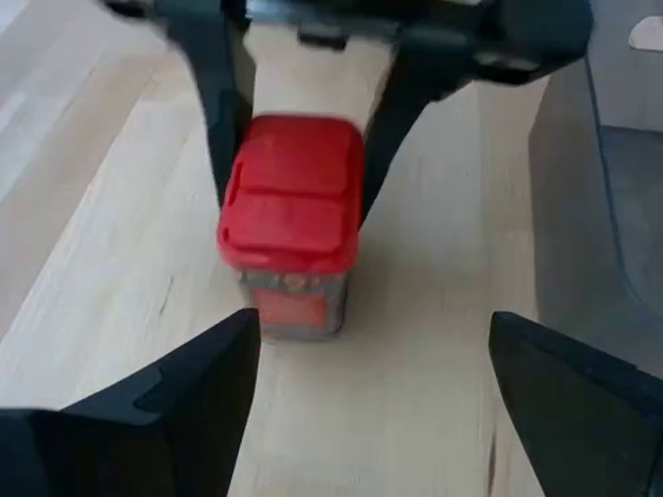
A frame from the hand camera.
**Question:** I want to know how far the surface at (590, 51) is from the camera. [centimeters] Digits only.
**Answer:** 25.2

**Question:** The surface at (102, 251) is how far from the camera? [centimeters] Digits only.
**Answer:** 24.4

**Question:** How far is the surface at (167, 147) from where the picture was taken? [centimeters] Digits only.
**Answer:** 28.5

